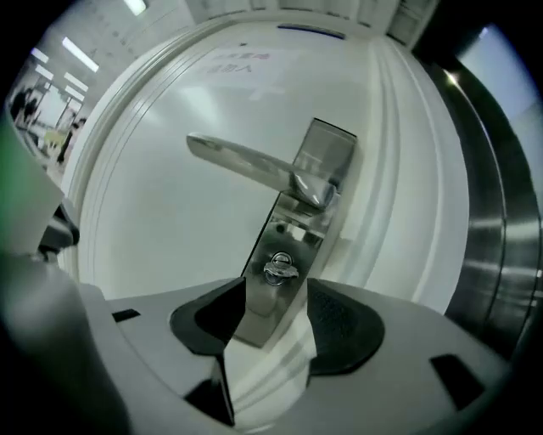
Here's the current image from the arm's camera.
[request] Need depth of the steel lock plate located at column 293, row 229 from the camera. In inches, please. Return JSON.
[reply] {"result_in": 5.5}
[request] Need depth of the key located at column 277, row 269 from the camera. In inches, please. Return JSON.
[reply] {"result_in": 5.4}
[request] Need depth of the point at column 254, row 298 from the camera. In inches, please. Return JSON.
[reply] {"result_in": 5.4}
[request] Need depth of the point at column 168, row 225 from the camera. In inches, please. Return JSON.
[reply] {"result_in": 6.3}
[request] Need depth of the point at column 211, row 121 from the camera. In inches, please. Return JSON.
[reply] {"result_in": 6.8}
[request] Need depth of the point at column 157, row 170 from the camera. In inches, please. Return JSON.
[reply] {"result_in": 6.7}
